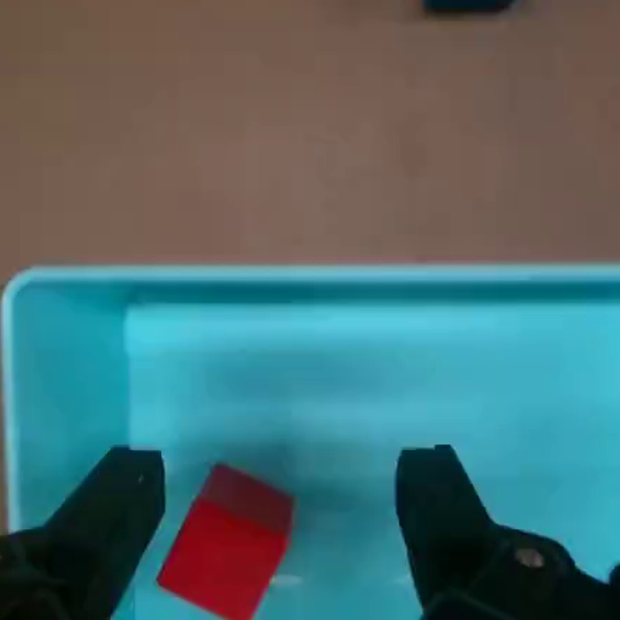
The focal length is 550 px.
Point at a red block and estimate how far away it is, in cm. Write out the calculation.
Pixel: (231, 542)
Edges: (185, 521), (276, 567)
Size in pixels = sqrt((276 - 185)**2 + (567 - 521)**2) = 102 px
Real size ~ 4.7 cm
Depth = focal length * real size / size in pixels = 550 * 4.7 / 102 = 25.3 cm
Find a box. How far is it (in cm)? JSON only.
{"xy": [595, 394], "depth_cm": 30.0}
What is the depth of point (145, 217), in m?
0.297
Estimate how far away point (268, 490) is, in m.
0.298
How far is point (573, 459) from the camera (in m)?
0.302
